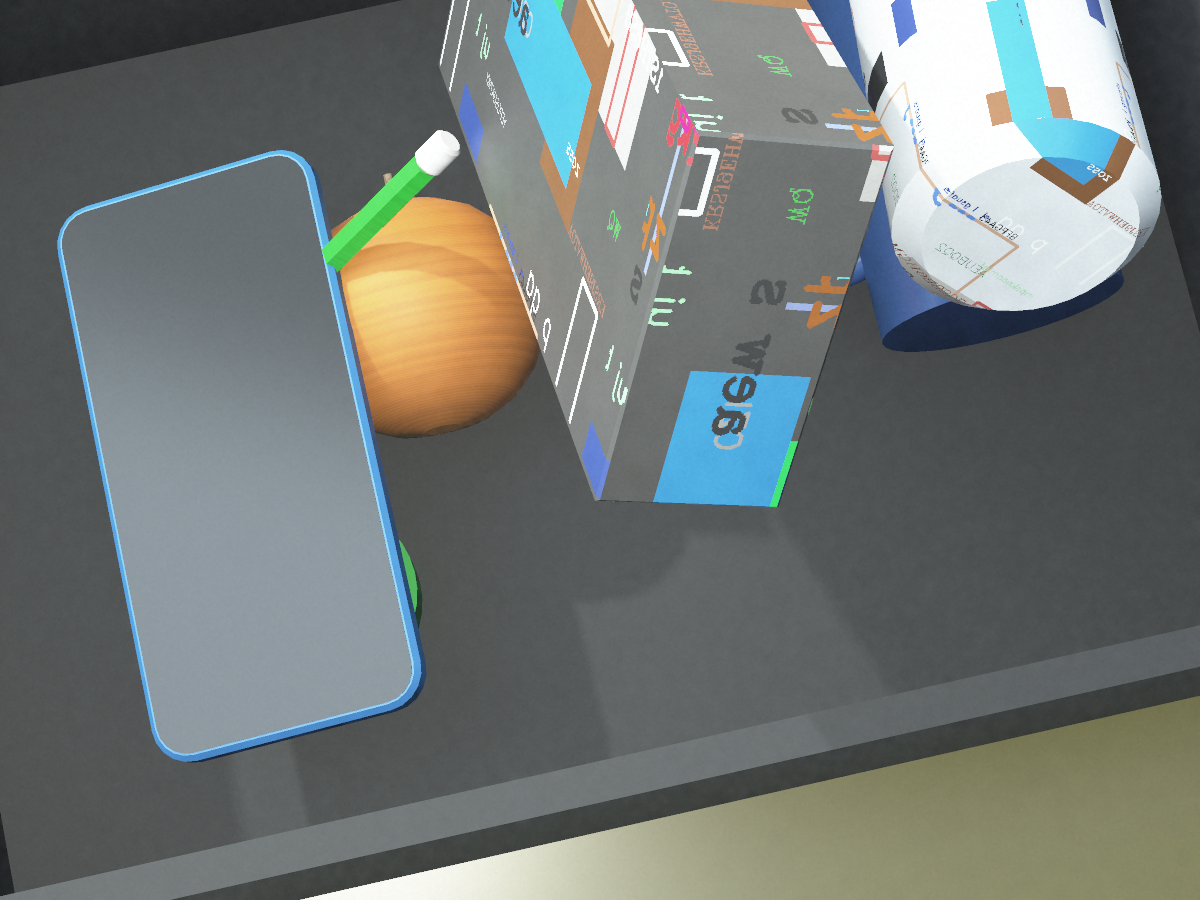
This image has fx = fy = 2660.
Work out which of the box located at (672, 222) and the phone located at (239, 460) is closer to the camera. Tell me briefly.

Should be the box.

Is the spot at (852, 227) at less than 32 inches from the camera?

Yes.

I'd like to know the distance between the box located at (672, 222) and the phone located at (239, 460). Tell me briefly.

Looks like 8.1 inches.

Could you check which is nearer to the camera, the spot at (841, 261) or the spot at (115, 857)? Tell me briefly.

I'd say the spot at (841, 261).

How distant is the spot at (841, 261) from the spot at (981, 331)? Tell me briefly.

Close to 8.5 inches.

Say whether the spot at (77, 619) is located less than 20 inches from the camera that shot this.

No.

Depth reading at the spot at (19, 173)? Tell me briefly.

About 30.5 inches from the camera.

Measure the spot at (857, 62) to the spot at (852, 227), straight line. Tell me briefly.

Looks like 7.7 inches.

